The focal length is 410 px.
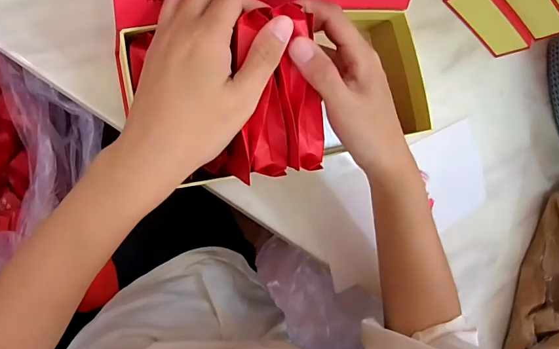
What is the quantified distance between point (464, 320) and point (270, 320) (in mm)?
241

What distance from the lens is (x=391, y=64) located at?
0.392m

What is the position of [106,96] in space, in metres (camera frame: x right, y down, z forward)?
(-0.143, -0.066, 0.312)

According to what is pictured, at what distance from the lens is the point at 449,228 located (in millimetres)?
468

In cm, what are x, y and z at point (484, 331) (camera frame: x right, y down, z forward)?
(30.9, 22.2, 50.2)

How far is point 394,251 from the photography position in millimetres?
318

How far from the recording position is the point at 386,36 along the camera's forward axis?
1.267 feet

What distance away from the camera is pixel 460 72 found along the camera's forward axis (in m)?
0.473

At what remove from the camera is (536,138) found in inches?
21.72

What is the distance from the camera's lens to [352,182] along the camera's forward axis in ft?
1.300

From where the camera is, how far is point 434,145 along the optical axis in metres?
0.453

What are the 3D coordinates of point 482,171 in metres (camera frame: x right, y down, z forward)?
(0.271, -0.002, 0.485)

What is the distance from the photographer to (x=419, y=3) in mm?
457
